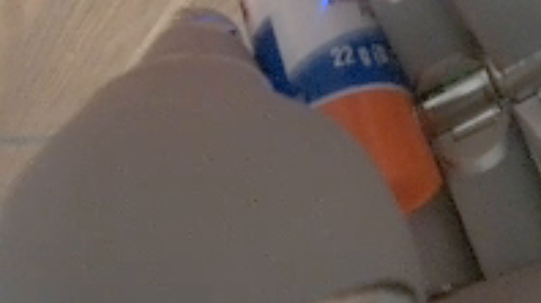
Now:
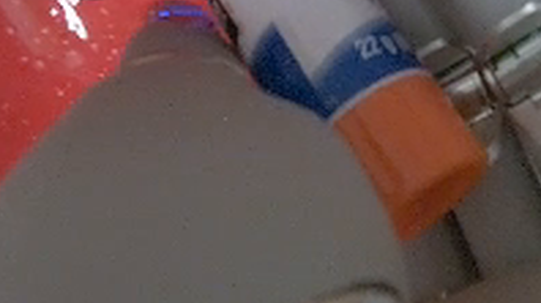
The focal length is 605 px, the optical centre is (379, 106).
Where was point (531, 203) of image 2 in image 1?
moved
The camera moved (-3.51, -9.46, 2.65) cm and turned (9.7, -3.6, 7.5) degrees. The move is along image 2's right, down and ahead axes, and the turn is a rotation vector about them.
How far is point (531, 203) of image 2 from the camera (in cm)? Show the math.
Match in image 1: it moved, so can't triangulate
Depth by eye ≈ 9.3 cm
